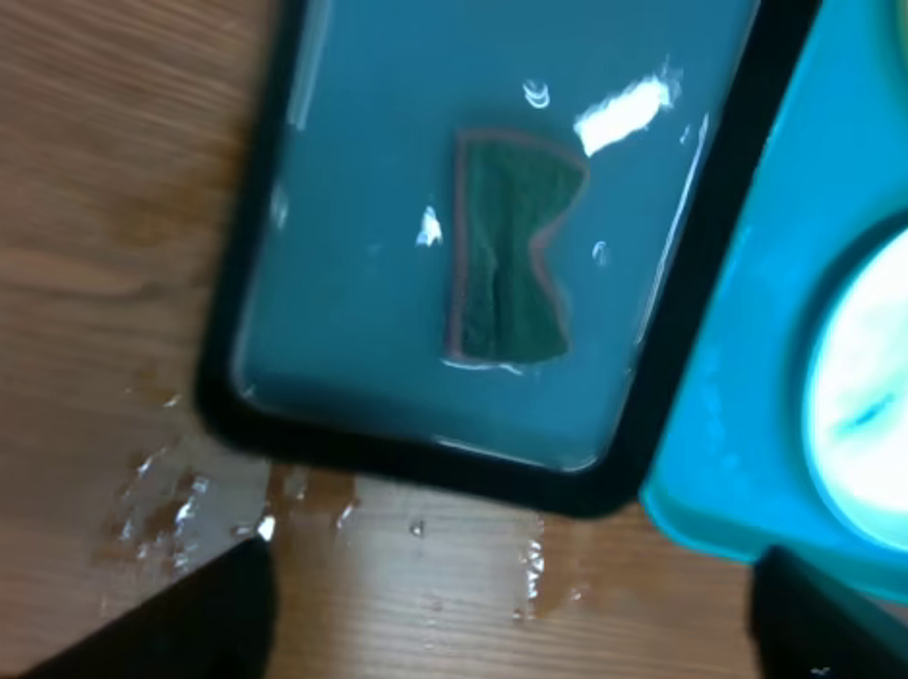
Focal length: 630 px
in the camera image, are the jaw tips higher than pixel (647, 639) Yes.
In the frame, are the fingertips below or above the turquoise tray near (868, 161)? Below.
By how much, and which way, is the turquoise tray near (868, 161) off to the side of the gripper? Right 6.5 inches.
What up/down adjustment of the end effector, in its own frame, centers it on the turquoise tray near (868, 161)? Up 0.9 inches.
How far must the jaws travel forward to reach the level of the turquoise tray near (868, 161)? 9.1 inches.
